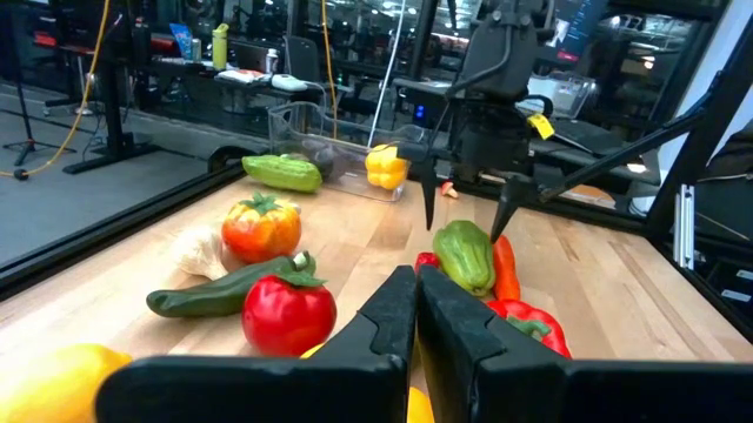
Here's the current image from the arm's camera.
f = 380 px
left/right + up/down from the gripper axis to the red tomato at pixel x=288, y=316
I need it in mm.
77 mm left; 109 mm down
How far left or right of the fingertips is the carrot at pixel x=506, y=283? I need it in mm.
128 mm right
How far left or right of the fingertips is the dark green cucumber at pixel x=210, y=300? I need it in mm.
153 mm left
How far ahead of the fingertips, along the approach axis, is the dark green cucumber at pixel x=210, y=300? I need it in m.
0.176 m
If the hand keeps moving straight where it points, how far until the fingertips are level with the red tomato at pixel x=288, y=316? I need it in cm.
13.9 cm
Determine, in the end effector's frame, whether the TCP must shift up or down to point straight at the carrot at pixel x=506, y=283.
down
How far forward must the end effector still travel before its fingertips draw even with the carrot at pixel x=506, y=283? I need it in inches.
10.8 in
